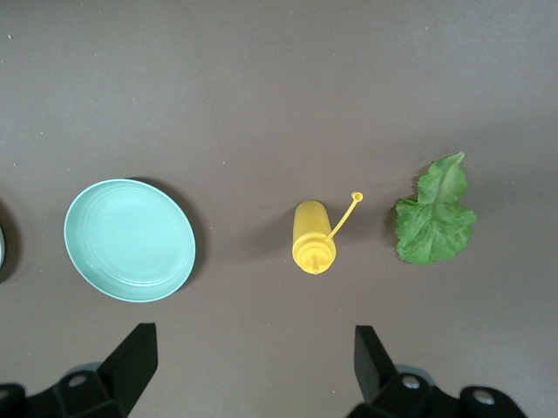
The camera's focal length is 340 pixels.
[request] Looking at this photo, is the spot at pixel (x=275, y=239) farther from the camera than the spot at pixel (x=167, y=404)? Return a boolean.
[reply] false
[request] Camera distance of the spot at pixel (x=520, y=217) (cm)? Roughly is fine.
[reply] 49 cm
[request] How far does the spot at pixel (x=266, y=137) lie from the point of view of this shot (cm)? Roughly is fine.
[reply] 47 cm
[request] What is the direct line distance between the spot at pixel (x=275, y=239) and the spot at pixel (x=285, y=208) (cm)? Roughly is fine.
[reply] 5 cm
[request] quick check: the spot at pixel (x=384, y=36) or the spot at pixel (x=285, y=208) closer to cam?
[reply] the spot at pixel (x=384, y=36)
[request] What's the camera depth reading for the spot at pixel (x=477, y=169) (cm)? Roughly is fine.
[reply] 47 cm
